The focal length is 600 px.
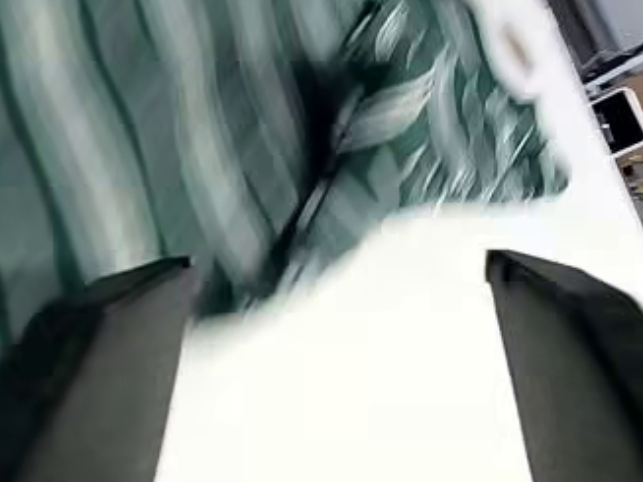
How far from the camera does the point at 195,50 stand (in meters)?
0.180

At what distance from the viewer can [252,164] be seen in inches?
7.11

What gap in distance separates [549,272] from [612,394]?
2.5 cm

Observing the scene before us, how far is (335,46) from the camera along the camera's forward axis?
242 millimetres

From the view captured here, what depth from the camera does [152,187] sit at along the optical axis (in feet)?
0.504

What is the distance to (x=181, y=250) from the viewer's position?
0.154m

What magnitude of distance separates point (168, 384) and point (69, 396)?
0.034m

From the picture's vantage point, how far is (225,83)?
0.604 feet

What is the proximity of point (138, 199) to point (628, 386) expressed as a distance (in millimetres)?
120

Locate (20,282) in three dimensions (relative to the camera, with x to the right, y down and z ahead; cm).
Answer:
(-5.9, 0.8, 12.4)

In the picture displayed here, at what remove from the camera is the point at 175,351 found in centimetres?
10.2

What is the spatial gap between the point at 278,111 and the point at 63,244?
0.089 metres

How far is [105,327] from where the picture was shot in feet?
0.247

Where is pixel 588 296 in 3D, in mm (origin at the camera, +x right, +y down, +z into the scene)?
(34, 7, 74)

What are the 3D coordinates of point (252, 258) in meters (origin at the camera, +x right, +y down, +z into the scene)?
(-0.019, 0.005, 0.170)

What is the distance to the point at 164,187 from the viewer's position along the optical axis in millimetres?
156
